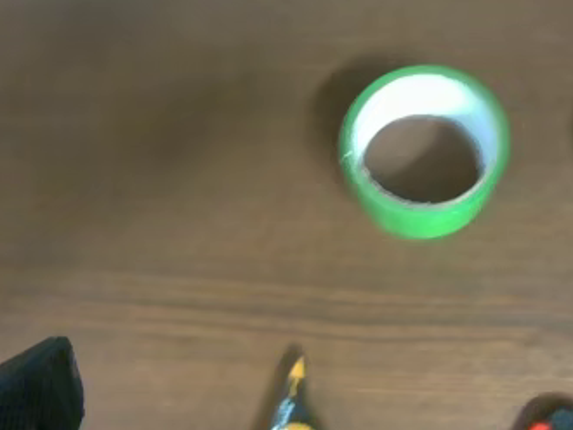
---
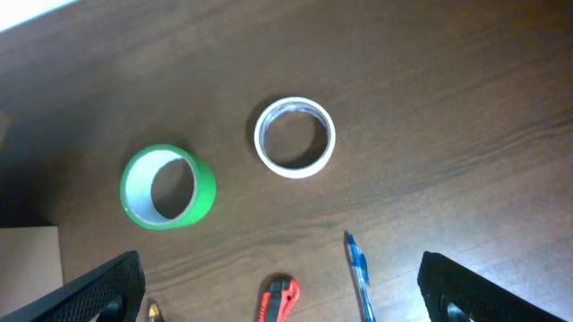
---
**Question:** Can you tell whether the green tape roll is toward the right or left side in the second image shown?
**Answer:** left

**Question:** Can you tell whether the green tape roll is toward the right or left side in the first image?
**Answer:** right

